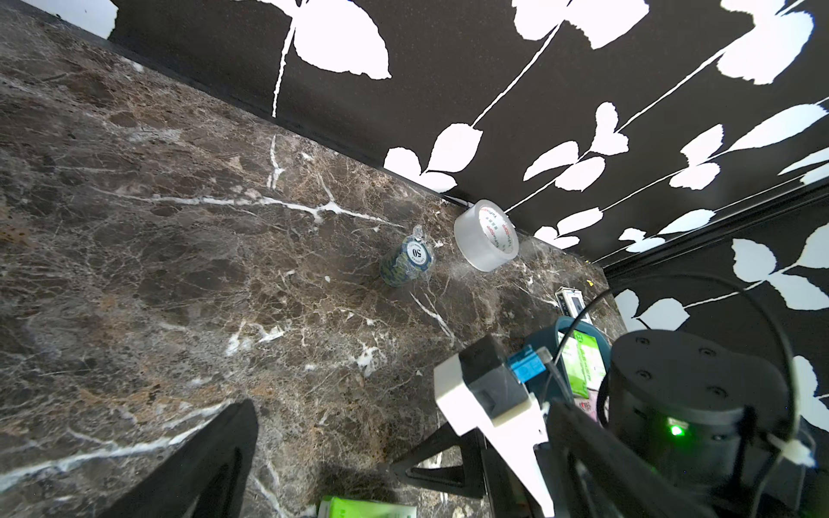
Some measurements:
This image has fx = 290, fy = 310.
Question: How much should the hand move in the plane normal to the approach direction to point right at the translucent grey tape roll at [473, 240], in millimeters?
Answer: 98 mm right, 93 mm down

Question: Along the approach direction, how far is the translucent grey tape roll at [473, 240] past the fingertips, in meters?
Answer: 0.330 m

